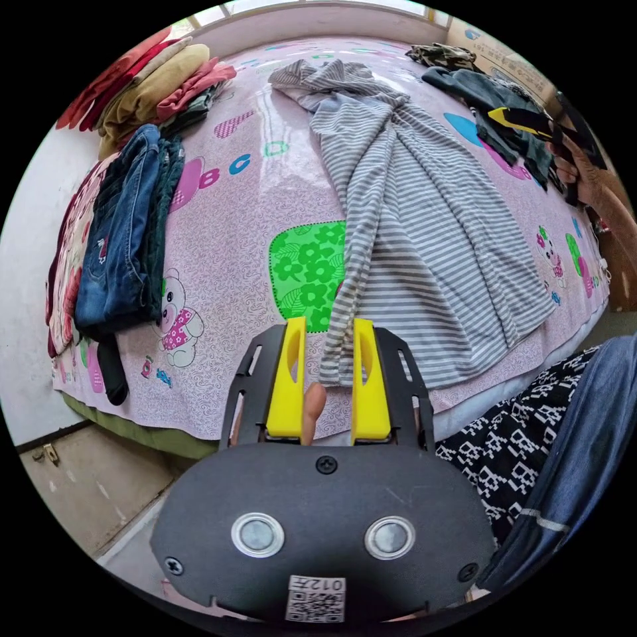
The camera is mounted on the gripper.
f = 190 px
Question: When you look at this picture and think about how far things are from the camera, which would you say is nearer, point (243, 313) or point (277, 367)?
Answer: point (277, 367)

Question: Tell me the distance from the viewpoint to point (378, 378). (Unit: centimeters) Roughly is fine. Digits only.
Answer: 8

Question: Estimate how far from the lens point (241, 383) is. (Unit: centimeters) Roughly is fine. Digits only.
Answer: 8

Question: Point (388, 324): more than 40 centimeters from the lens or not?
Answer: no

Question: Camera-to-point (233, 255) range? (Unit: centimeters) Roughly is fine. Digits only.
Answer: 22

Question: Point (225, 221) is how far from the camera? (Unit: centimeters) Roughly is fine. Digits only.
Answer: 23

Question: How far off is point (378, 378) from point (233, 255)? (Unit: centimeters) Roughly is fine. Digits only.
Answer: 23

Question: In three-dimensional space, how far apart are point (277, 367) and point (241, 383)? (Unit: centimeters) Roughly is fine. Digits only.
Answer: 2

